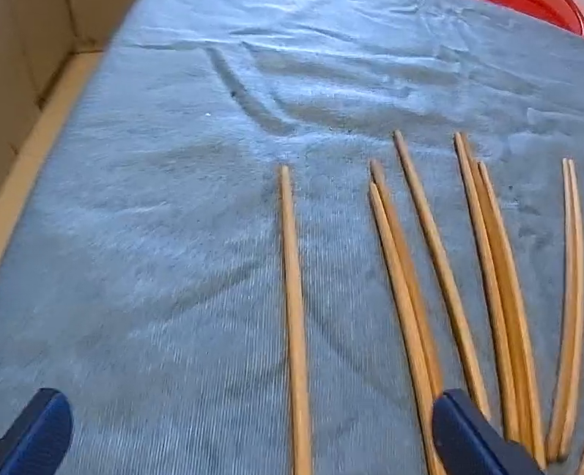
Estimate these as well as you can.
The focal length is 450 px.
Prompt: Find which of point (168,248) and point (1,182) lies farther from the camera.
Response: point (1,182)

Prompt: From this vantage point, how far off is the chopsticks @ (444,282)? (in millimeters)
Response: 227

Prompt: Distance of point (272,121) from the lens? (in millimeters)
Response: 286

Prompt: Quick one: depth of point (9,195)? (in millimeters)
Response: 1114

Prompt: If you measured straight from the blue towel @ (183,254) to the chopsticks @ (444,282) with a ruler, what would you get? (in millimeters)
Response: 135

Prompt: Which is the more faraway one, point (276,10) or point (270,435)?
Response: point (276,10)

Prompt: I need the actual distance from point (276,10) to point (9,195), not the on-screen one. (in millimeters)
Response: 1087

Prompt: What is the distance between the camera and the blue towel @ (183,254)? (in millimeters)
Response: 220

